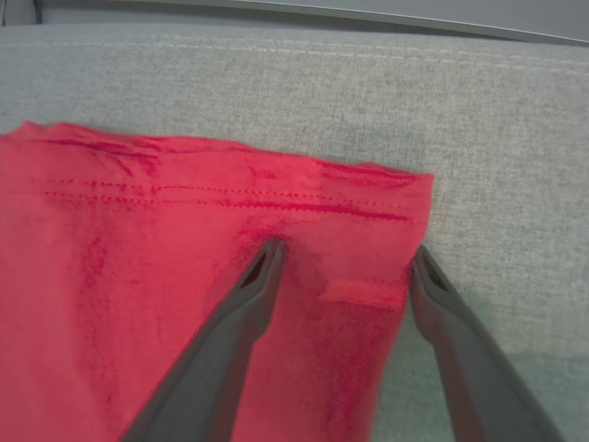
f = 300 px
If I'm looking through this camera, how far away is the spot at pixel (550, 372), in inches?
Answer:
3.6
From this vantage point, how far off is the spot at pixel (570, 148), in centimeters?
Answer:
9.7
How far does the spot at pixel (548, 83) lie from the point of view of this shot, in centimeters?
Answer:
10.1
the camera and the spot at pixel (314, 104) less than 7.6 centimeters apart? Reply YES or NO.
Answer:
NO
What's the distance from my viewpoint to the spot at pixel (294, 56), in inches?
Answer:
5.1
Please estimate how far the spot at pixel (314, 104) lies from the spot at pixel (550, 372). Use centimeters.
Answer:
13.2
